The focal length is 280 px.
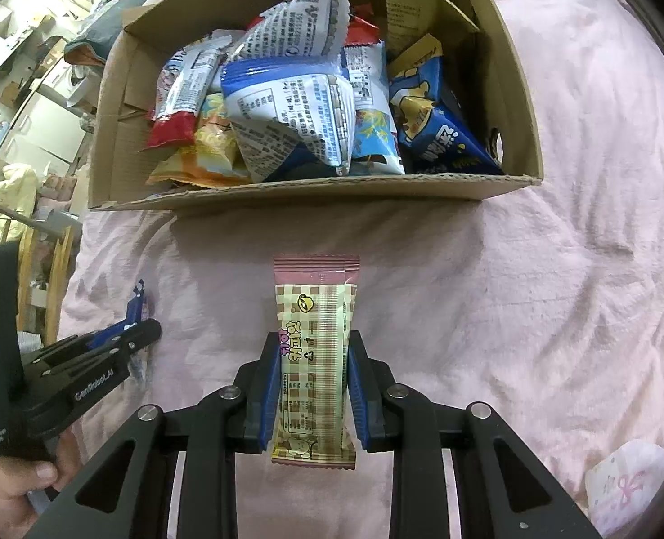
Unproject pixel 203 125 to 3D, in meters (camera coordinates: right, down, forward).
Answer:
(-0.100, -0.114, 0.181)

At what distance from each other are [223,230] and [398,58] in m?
0.195

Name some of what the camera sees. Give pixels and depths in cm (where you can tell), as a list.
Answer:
- pink checked snack bar (315, 330): 11.0 cm
- white patterned packet (630, 483)
- cardboard box (325, 191)

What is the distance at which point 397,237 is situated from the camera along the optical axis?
184 mm

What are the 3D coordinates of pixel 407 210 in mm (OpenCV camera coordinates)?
(53, -41, 185)

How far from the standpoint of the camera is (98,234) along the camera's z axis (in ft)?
0.905

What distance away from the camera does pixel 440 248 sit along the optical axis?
0.571 feet

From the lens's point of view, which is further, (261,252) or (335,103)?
(261,252)

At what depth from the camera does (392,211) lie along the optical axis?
189 mm

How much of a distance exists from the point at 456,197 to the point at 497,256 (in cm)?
4.9

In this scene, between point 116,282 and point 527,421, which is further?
point 116,282

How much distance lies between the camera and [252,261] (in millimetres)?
208

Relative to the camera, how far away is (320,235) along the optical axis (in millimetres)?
199

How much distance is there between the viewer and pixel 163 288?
226mm

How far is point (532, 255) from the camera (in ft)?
0.512

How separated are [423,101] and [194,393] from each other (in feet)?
0.872

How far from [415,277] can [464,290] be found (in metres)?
0.034

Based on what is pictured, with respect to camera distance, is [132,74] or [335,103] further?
[132,74]
